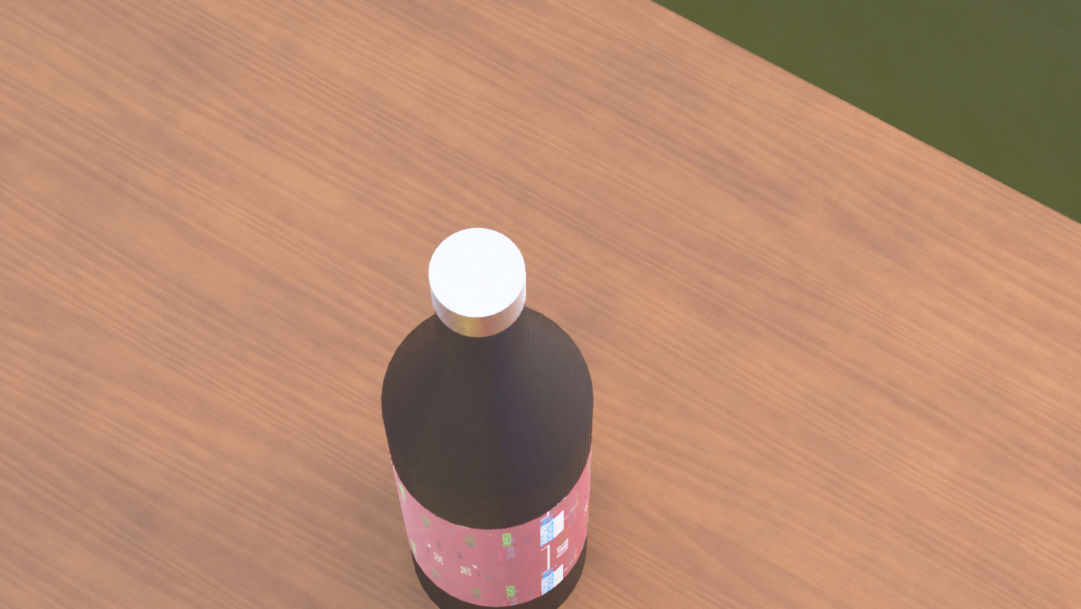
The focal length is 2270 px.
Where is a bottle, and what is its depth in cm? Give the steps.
Pixel: (490, 436)
Opposite edges: (383, 418), (592, 418)
Size in pixels = 592 - 383 = 209 px
Physical size ~ 7.4 cm
Distance from the camera = focal length * physical size / size in pixels = 2270 * 7.4 / 209 = 80.4 cm
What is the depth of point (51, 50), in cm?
107.6
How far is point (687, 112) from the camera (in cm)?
106.1
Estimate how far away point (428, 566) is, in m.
0.916
